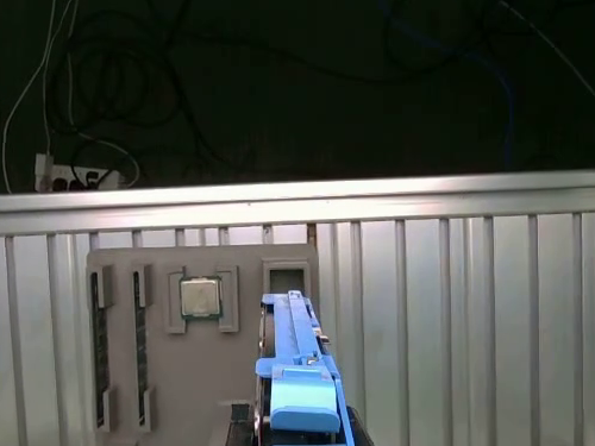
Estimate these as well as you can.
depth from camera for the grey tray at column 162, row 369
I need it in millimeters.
416 millimeters

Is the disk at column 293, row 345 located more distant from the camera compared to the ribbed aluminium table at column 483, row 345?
no

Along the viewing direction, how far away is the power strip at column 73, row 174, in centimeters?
122 centimeters

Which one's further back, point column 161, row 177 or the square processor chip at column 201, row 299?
point column 161, row 177

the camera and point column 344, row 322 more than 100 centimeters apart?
no

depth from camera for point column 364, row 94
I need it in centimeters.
129 centimeters

